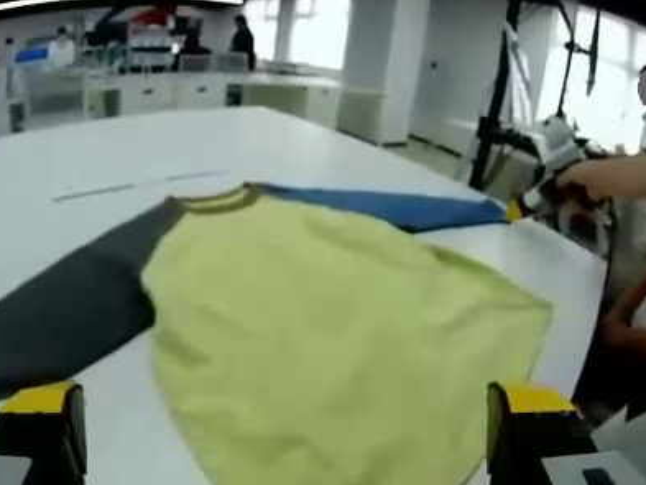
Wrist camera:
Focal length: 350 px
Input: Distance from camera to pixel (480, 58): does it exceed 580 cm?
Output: nope
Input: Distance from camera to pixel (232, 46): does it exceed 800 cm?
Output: nope
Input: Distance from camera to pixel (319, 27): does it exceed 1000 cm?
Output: nope
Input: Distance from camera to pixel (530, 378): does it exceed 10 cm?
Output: yep
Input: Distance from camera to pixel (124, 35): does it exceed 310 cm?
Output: yep
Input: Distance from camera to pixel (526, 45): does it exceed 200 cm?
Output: yep
